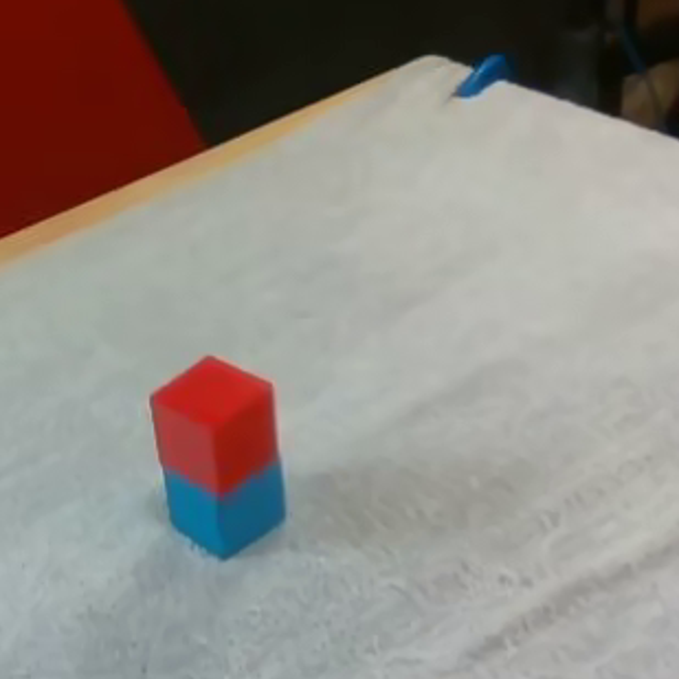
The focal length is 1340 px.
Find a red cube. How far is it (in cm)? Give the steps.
Location: (214, 416)
Opposite edges: (160, 462), (272, 388)
Apparent size = sqrt((272 - 160)^2 + (462 - 388)^2) = 134 px
Physical size: about 6.2 cm
Distance = focal length * physical size / apparent size = 1340 * 6.2 / 134 = 62.0 cm
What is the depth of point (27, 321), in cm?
80.6
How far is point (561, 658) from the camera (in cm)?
53.7
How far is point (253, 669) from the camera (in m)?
0.557
